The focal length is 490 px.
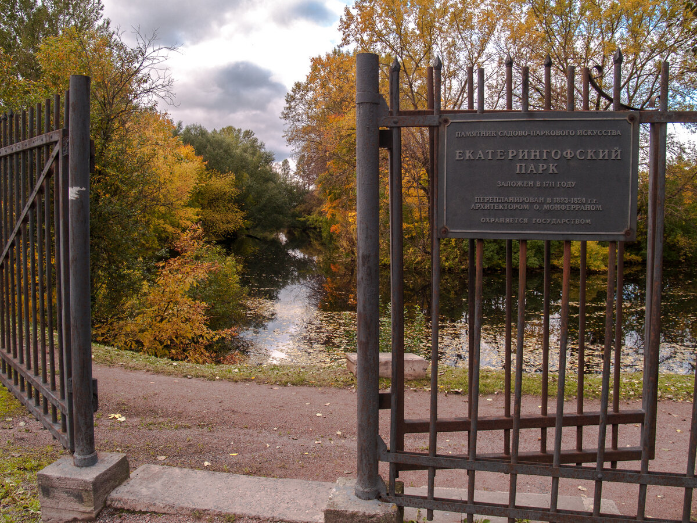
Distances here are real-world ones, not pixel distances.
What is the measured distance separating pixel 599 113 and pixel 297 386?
555 cm

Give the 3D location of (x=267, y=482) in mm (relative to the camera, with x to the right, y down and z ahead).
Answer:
(-561, 1531, 3428)

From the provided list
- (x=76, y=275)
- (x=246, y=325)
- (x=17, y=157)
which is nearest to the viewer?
(x=76, y=275)

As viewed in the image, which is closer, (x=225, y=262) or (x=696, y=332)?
(x=696, y=332)

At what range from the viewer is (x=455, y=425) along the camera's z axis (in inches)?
112

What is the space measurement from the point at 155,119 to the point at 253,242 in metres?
27.0

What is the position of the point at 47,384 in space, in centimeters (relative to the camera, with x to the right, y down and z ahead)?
(-230, 94, 379)

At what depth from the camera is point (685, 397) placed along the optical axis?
7000 mm

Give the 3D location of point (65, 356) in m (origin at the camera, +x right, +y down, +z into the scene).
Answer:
(-1.92, 0.64, 3.36)

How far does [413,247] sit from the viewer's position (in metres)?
25.0

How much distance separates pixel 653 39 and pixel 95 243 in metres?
21.9

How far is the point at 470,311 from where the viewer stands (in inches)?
110

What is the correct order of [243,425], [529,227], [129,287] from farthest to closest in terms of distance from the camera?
[129,287]
[243,425]
[529,227]

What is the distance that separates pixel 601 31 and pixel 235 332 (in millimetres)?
19084

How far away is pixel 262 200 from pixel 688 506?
51033mm

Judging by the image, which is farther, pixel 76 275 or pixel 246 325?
pixel 246 325

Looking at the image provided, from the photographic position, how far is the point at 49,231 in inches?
142

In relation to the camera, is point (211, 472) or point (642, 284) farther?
point (642, 284)

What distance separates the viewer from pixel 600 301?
20.2 meters

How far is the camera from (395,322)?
2816 mm

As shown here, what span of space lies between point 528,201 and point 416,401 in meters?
4.31

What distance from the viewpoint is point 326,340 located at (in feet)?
47.2

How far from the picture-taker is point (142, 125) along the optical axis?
1739cm
